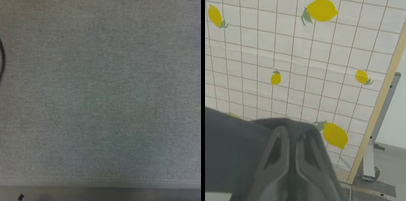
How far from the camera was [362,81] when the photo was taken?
0.65 meters

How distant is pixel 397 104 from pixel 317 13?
0.44 meters

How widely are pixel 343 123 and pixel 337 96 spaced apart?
9.1 centimetres

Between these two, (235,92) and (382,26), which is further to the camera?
(235,92)

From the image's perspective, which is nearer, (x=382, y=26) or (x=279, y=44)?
(x=382, y=26)

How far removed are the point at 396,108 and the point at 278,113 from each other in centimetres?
40.4

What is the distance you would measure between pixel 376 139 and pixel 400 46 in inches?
17.59

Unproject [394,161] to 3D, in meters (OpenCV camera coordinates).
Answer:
(0.356, 0.248, 0.985)

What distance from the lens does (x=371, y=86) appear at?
2.125 ft

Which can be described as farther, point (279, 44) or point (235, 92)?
point (235, 92)

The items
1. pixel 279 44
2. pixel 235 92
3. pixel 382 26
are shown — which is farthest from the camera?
pixel 235 92

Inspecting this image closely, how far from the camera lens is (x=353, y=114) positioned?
701 millimetres

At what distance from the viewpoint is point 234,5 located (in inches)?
24.30

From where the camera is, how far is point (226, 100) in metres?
0.78

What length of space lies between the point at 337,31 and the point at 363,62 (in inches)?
3.99

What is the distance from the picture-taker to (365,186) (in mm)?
855

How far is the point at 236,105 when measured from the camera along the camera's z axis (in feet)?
2.58

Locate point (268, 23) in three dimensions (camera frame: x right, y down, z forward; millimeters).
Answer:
(-96, -200, 623)

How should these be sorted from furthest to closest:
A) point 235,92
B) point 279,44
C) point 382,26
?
point 235,92, point 279,44, point 382,26

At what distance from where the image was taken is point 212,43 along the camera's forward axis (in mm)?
688

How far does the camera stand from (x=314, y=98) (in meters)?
0.70

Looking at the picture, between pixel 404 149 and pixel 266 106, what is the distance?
555mm

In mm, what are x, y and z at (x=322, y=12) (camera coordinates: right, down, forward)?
(40, -207, 582)
